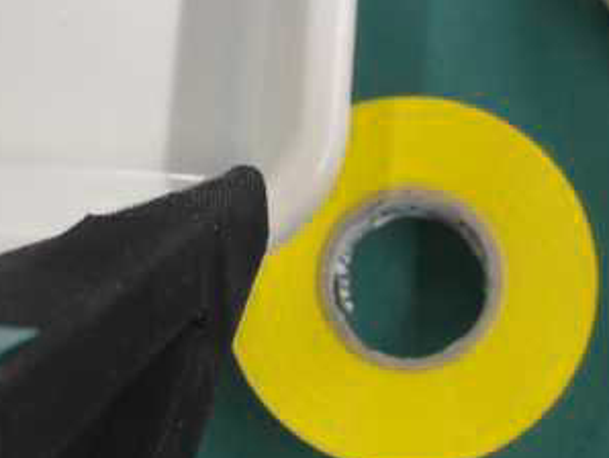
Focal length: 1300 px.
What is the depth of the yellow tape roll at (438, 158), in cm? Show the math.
Physical size ≈ 7.3 cm
Opposite edges: (339, 456), (524, 135)
Apparent size = √((524 - 339)² + (456 - 135)²) = 370 px
Distance = focal length · physical size / apparent size = 1300 · 7.3 / 370 = 25.6 cm
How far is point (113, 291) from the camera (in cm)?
11.6
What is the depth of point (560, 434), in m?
0.269
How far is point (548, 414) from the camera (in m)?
0.269
